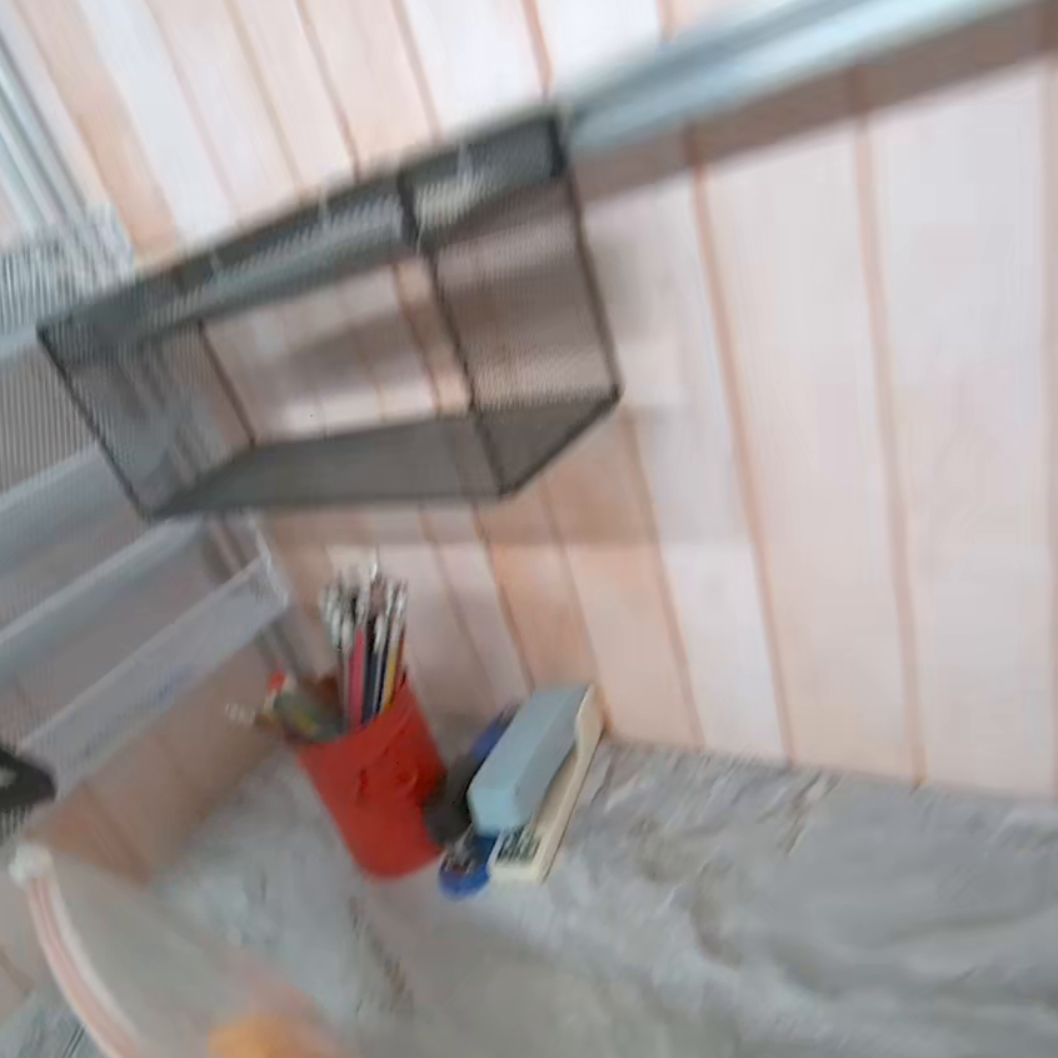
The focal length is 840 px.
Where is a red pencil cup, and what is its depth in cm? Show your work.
Pixel: (373, 770)
Edge pixels: (331, 817), (439, 757)
Size in pixels = √((439 - 331)² + (817 - 757)²) = 124 px
Actual size ≈ 8.4 cm
Depth = focal length · actual size / size in pixels = 840 · 8.4 / 124 = 56.9 cm
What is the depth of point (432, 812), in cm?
56.9
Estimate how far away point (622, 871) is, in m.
0.531
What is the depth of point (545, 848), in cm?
55.0
